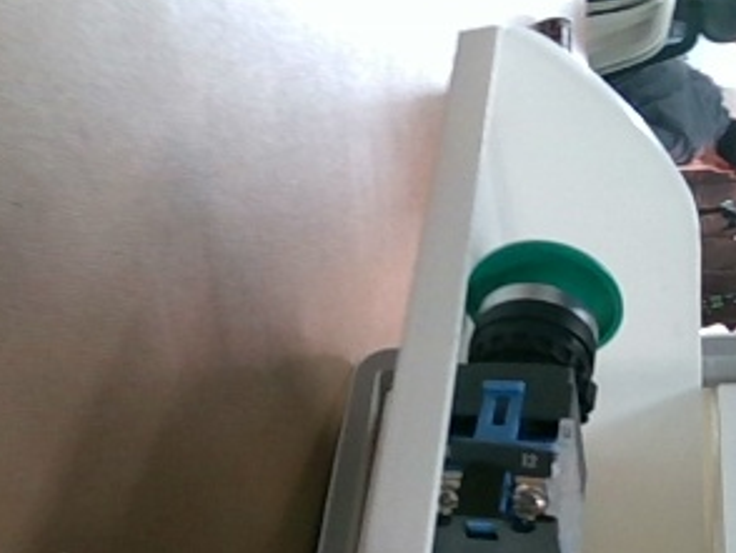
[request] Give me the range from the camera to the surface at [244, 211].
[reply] About 0.303 m.
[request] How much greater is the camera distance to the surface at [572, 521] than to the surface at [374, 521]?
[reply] About 0.044 m.
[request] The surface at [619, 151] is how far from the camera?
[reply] About 0.283 m.
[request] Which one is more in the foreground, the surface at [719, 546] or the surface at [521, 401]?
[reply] The surface at [521, 401].
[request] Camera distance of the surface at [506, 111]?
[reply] About 0.260 m.
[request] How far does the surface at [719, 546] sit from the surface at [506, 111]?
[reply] About 0.176 m.
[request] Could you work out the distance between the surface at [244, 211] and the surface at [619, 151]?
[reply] About 0.114 m.
